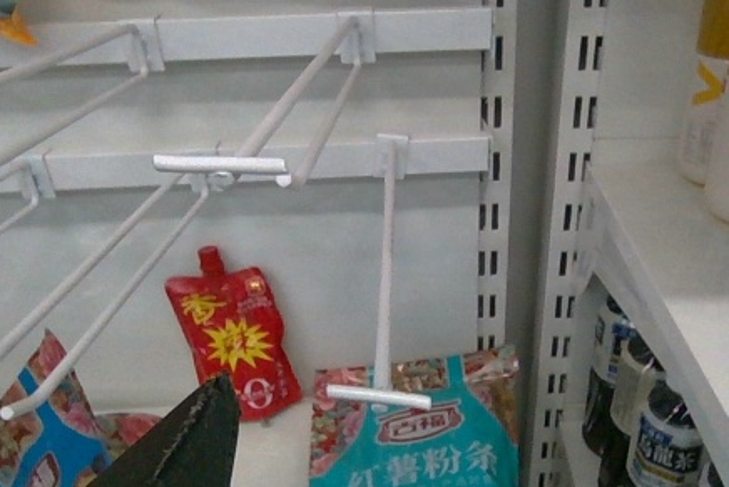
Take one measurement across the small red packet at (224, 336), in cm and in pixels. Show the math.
Real span ≈ 8.8 cm
Edge pixels: (191, 349), (280, 316)
Span in pixels = √((280 − 191)² + (349 − 316)²) = 95 px
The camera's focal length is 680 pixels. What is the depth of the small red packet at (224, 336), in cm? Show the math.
Distance = focal length × real span / span in pixels = 680 × 8.8 / 95 = 63.0 cm
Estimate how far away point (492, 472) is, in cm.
52.9
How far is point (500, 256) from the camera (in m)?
0.638
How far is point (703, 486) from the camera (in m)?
0.441
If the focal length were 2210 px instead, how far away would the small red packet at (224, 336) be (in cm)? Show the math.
Distance = focal length × real span / span in pixels = 2210 × 8.8 / 95 = 204.7 cm
